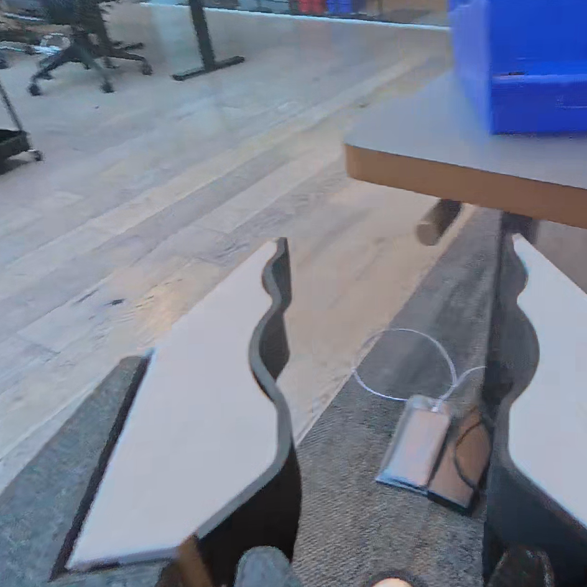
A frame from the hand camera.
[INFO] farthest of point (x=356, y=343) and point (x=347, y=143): point (x=356, y=343)
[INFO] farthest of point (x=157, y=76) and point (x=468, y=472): point (x=157, y=76)
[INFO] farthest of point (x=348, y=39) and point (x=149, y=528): point (x=348, y=39)
